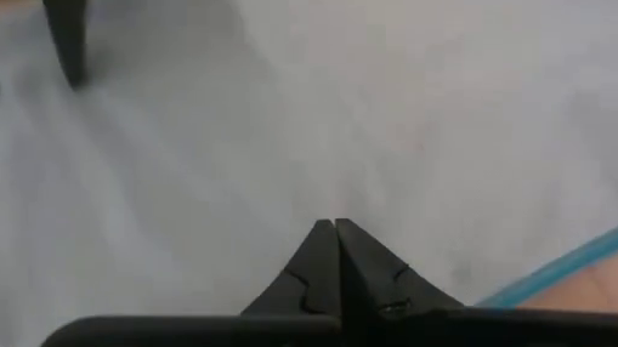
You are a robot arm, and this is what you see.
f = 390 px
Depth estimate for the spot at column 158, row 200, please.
148 mm.
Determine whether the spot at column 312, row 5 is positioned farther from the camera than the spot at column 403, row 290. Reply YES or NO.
YES.
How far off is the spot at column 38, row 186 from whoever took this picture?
149 mm.
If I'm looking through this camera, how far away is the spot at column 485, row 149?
156 mm.
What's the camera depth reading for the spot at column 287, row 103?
163 mm.
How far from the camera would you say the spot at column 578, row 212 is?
148 mm.
